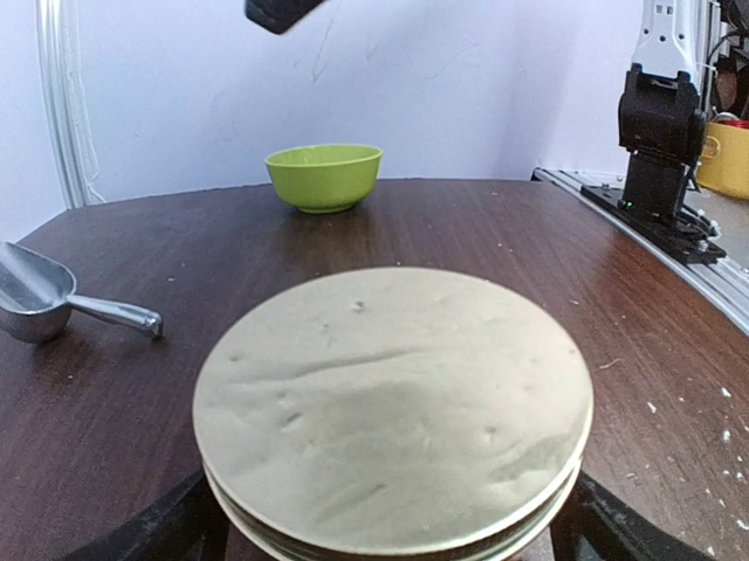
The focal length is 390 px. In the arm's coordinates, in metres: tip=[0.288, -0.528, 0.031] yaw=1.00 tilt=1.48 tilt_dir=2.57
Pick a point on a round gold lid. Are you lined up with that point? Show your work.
Round gold lid: pixel (386, 411)
Spot straight below the gripper: (388, 495)
Offset right in the picture ≈ 0.001 m
Offset up in the picture ≈ -0.007 m, ignoring height (the point only appears above the landing spot because of the viewpoint)
Picture right, in the arm's axes = (cos(yaw), sin(yaw)) = (cos(1.00), sin(1.00)) = (0.540, 0.841)
Picture up, in the arm's axes = (-sin(yaw), cos(yaw)) = (-0.841, 0.540)
Move = offset right × picture right + offset up × picture up = 0.001 × (0.540, 0.841) + (-0.007) × (-0.841, 0.540) = (0.006, -0.003) m
Goal = tip + move = (0.288, -0.528) + (0.006, -0.003) = (0.294, -0.531) m
Length of the move = √(0.006² + (-0.003)²) = 0.007 m
Lined up (within 0.02 m)? 0.007 < 0.02, so yes
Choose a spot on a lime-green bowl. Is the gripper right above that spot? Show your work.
Lime-green bowl: pixel (325, 178)
Spot straight below the gripper: (388, 495)
Offset right in the picture ≈ -0.052 m
Offset up in the picture ≈ 0.278 m
Picture right, in the arm's axes = (cos(yaw), sin(yaw)) = (cos(1.00), sin(1.00)) = (0.540, 0.841)
Picture up, in the arm's axes = (-sin(yaw), cos(yaw)) = (-0.841, 0.540)
Move = offset right × picture right + offset up × picture up = -0.052 × (0.540, 0.841) + 0.278 × (-0.841, 0.540) = (-0.262, 0.106) m
Goal = tip + move = (0.288, -0.528) + (-0.262, 0.106) = (0.026, -0.422) m
Length of the move = √((-0.262)² + 0.106²) = 0.283 m
Lined up (within 0.02 m)? 0.283 ≥ 0.02, so no
